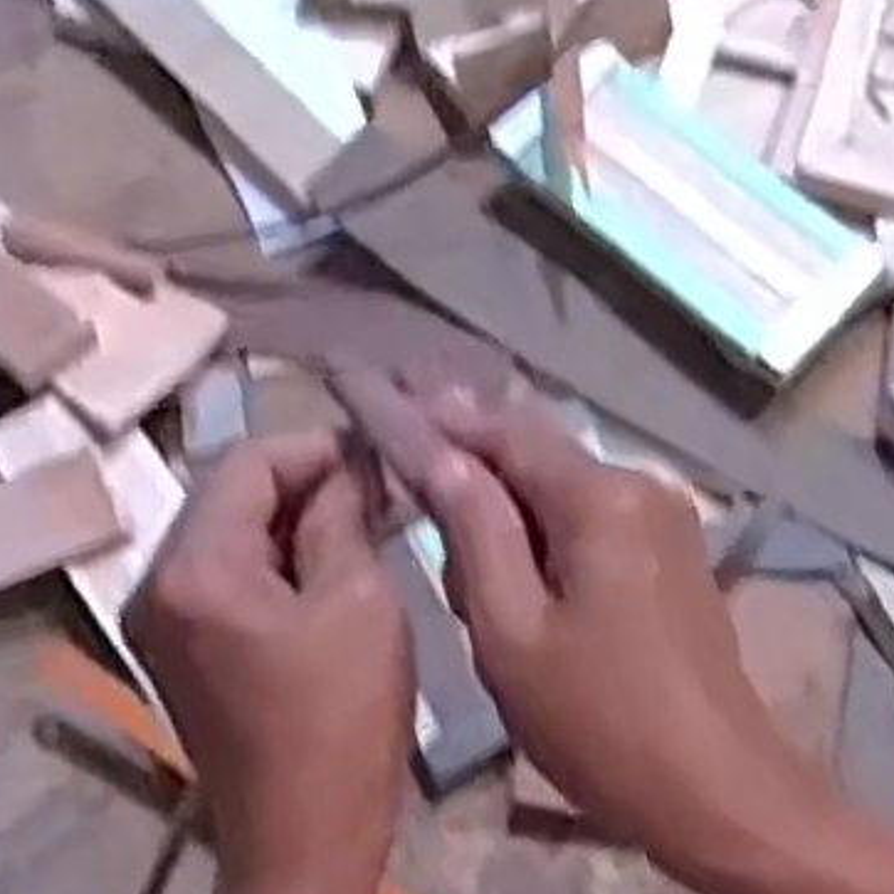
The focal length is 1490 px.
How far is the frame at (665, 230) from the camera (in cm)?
68.3
